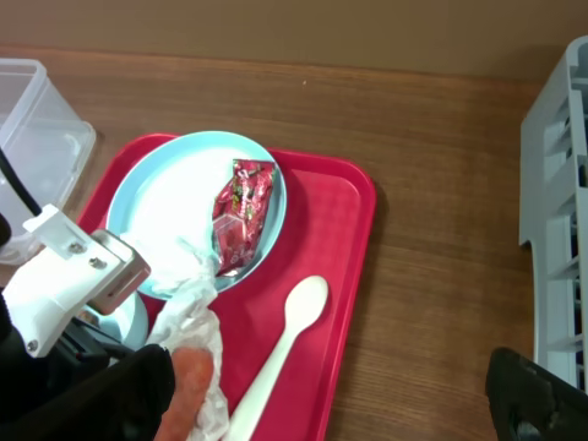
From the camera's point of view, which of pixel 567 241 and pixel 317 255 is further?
pixel 317 255

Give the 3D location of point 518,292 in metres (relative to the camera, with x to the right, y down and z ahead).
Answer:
(0.197, 0.063, 0.333)

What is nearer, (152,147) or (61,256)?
(61,256)

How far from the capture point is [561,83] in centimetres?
32.2

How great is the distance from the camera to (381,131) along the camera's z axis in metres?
0.437

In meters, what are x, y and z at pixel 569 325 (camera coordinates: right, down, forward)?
(0.183, 0.070, 0.249)

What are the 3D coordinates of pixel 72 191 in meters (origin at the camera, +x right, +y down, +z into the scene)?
(-0.249, -0.033, 0.468)

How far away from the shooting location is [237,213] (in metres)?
0.394

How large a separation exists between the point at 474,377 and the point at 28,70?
20.22 inches

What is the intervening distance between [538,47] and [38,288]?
491 mm

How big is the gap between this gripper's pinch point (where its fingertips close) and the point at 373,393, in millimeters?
252

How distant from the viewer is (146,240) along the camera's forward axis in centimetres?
41.2

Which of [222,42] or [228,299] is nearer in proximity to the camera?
[228,299]

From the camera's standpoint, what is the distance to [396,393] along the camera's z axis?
0.314m

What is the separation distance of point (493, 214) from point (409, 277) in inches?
4.14

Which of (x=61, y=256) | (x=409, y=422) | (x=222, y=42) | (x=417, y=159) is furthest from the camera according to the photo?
(x=222, y=42)

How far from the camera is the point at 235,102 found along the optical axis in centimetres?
49.3

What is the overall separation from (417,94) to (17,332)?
1.393 feet

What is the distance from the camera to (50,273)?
0.243 m

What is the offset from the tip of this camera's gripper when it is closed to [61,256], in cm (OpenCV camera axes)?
(-14.5, -1.3, 15.2)

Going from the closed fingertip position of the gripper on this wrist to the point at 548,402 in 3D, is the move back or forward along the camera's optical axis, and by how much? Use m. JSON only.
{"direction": "back", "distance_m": 0.029}

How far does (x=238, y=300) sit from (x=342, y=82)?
0.944ft

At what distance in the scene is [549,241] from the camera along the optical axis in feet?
0.964

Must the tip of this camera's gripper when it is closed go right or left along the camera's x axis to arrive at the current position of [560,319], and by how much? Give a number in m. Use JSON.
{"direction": "right", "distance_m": 0.177}

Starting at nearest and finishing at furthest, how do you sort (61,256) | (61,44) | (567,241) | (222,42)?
1. (61,256)
2. (567,241)
3. (222,42)
4. (61,44)

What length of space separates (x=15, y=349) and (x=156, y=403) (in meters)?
0.169

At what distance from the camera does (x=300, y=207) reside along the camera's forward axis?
1.330 ft
